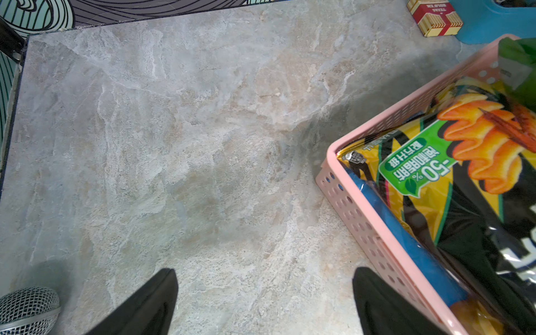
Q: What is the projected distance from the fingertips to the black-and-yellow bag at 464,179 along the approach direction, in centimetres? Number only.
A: 7.2
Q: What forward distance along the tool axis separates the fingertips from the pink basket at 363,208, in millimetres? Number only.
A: 74
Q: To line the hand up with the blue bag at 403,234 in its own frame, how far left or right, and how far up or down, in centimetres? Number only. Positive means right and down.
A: (14.2, 5.3)
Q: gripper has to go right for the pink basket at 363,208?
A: yes
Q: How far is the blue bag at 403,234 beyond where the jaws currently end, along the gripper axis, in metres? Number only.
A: 0.081
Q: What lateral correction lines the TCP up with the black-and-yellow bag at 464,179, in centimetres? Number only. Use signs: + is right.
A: 16.4
